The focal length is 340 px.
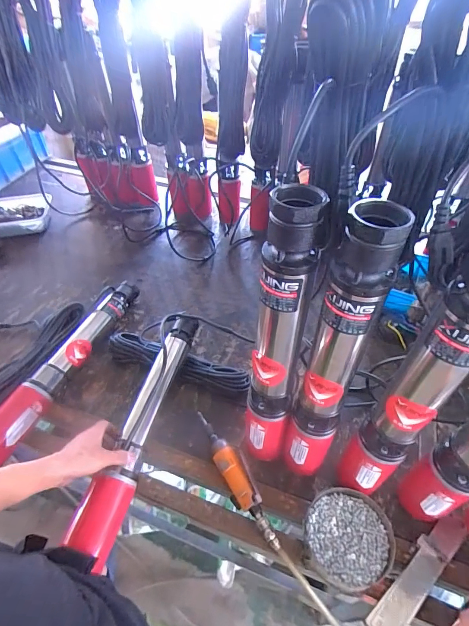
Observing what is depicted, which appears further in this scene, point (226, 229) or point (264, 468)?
point (226, 229)

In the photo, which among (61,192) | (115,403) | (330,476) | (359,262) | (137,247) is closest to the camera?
(359,262)

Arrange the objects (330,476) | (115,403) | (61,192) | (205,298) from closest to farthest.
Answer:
(330,476), (115,403), (205,298), (61,192)

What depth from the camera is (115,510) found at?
57.0cm

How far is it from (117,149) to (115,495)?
105.1 centimetres

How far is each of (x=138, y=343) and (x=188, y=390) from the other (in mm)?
169

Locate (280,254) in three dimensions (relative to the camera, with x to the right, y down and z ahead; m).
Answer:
(0.047, -0.060, 0.352)

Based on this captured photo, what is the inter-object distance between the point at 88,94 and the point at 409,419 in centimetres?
116.3

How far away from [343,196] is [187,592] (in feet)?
4.53

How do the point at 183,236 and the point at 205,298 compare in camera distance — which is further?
the point at 183,236

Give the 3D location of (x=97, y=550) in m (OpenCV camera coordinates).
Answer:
(-0.210, 0.365, 0.526)

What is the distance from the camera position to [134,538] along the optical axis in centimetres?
128.8

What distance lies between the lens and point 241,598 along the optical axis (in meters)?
1.17

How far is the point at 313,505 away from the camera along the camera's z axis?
1.964 ft

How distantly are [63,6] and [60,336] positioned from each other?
79.7cm

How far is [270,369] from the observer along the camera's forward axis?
18.79 inches

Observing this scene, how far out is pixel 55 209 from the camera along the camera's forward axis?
1274mm

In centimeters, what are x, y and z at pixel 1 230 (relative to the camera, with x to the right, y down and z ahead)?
(-79.0, -28.0, 116.3)

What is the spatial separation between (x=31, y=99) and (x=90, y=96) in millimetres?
167

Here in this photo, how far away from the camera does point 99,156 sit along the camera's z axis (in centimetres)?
119.7

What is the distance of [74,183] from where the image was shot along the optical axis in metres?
1.54

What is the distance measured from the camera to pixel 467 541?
0.57 metres
